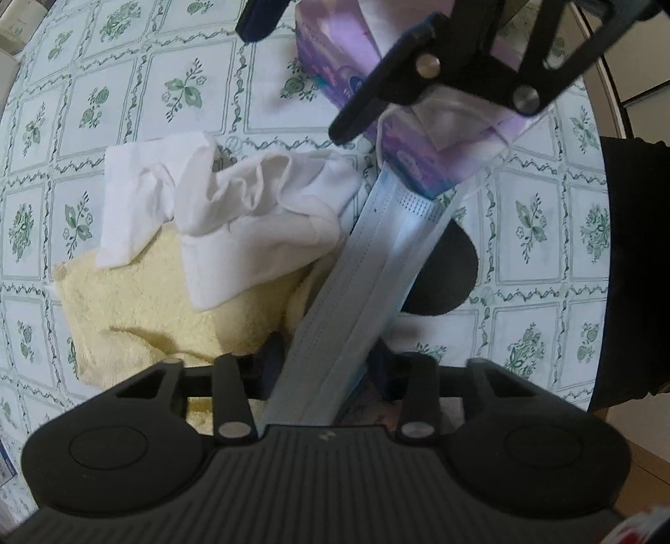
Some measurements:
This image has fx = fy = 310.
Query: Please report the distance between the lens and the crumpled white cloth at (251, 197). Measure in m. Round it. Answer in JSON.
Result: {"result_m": 0.14}
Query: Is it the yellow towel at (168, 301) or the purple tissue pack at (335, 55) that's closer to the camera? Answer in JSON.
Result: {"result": "purple tissue pack"}
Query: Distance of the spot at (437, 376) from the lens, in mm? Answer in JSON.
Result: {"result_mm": 83}
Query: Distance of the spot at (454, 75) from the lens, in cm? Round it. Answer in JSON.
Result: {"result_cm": 7}
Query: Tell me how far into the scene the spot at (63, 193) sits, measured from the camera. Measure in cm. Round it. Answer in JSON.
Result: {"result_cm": 18}
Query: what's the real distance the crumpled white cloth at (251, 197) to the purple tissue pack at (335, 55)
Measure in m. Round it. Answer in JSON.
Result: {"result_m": 0.09}
